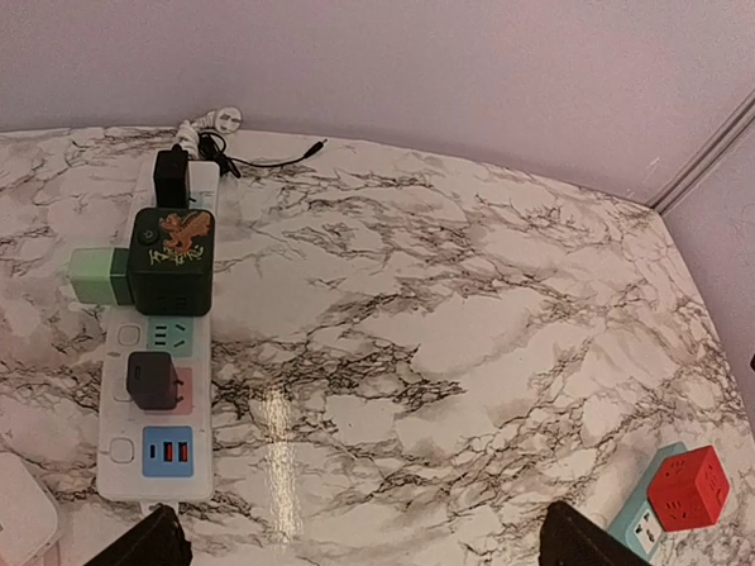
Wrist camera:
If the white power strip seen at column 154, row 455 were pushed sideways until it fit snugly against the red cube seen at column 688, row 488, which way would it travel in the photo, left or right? right
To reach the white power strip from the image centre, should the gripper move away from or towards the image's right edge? away from
